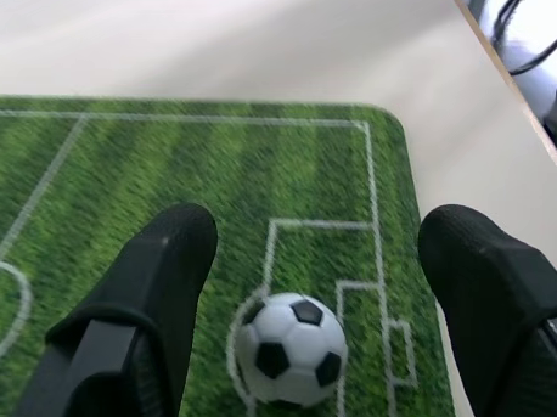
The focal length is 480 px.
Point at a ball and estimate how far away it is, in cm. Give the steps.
Pixel: (288, 350)
Edge pixels: (235, 350), (347, 350)
Size in pixels = 347 - 235 = 112 px
Real size ≈ 2.4 cm
Distance = focal length × real size / size in pixels = 480 × 2.4 / 112 = 10.3 cm
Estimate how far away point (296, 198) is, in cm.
15.2
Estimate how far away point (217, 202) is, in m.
0.153
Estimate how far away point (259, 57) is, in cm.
22.4
